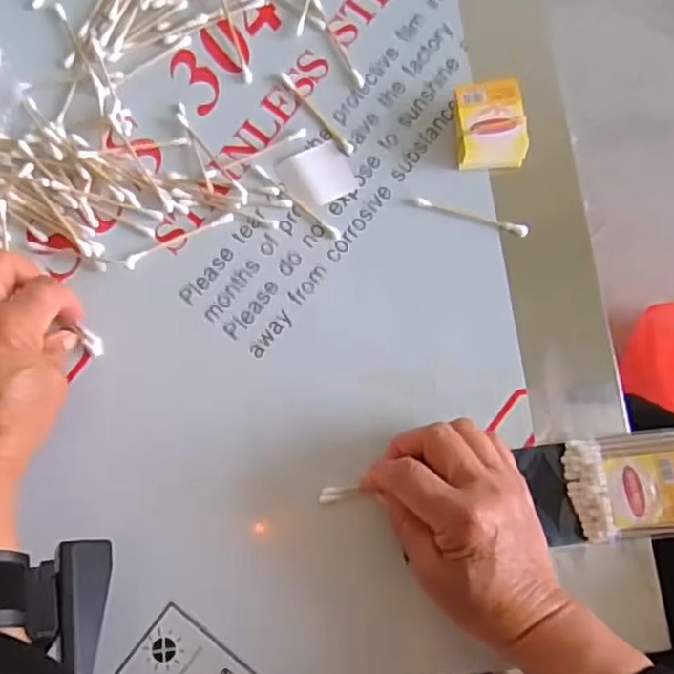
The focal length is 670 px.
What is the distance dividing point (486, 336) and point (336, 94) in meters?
0.19

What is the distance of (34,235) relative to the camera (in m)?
0.43

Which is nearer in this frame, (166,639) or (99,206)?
(166,639)

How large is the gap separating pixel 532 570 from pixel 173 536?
0.702ft

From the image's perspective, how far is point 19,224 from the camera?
432mm

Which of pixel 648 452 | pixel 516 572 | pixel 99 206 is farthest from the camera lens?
pixel 99 206

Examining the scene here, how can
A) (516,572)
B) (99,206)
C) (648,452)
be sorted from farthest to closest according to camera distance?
(99,206) > (648,452) > (516,572)

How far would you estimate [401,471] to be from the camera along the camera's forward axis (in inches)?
14.27

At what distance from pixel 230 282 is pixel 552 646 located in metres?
0.28

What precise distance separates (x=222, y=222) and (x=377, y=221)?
0.329 feet

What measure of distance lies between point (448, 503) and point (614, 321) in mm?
695

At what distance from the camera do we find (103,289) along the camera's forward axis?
42.3 cm

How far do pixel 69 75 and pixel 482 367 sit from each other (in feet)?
1.10

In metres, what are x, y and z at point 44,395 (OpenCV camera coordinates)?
(-0.159, 0.032, 0.354)

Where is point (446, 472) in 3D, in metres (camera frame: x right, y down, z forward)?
(0.059, 0.074, 0.363)

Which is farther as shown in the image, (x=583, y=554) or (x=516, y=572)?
(x=583, y=554)

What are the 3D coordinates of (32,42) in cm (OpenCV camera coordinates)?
(-20.7, -20.0, 45.8)

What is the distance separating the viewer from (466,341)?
42.6cm

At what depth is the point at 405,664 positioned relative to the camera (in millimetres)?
381

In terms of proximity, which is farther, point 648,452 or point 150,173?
point 150,173

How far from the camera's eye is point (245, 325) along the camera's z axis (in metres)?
0.42

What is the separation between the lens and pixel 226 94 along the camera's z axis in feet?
1.50

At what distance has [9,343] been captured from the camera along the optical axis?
338 mm
